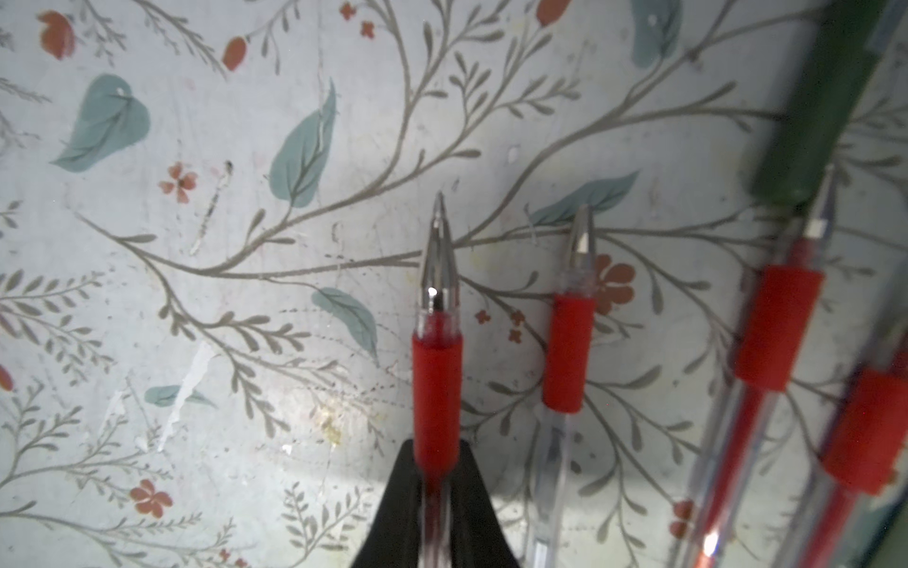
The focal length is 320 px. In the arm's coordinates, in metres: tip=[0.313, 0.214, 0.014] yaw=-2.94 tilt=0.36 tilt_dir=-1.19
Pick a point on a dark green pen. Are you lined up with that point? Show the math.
Dark green pen: at (810, 99)
Where the gripper would land: (442, 460)
Offset right in the picture ≈ 0.084 m
Offset up in the picture ≈ 0.092 m
Picture right, in the arm's axes = (cos(yaw), sin(yaw)) = (cos(-2.94), sin(-2.94)) = (-0.980, -0.200)
Picture up, in the arm's axes = (-sin(yaw), cos(yaw)) = (0.200, -0.980)
Move = offset right × picture right + offset up × picture up = 0.084 × (-0.980, -0.200) + 0.092 × (0.200, -0.980) = (-0.064, -0.107) m
New position = tip + move = (0.313, 0.214) + (-0.064, -0.107) = (0.249, 0.107) m
Length of the move = √((-0.064)² + (-0.107)²) = 0.125 m
Lined up (within 0.02 m)? 0.125 ≥ 0.02, so no
